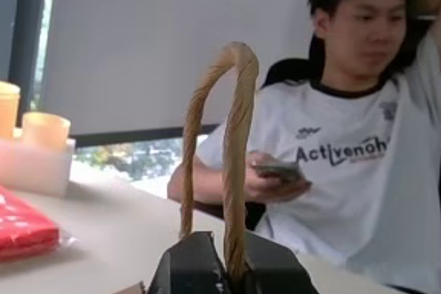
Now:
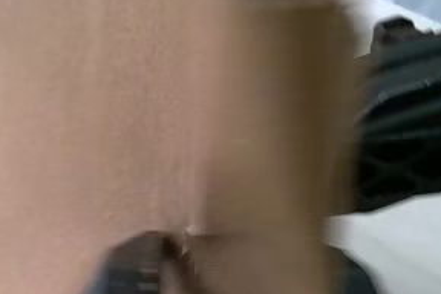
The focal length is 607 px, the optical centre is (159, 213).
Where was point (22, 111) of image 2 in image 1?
out of view
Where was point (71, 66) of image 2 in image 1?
out of view
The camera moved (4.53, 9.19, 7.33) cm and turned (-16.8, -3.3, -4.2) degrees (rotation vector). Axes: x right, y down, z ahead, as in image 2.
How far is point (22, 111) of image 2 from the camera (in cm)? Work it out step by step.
In image 1: out of view, so can't triangulate
Depth ≈ 12.7 cm
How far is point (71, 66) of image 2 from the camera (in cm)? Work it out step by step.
In image 1: out of view, so can't triangulate
Depth ≈ 11.2 cm
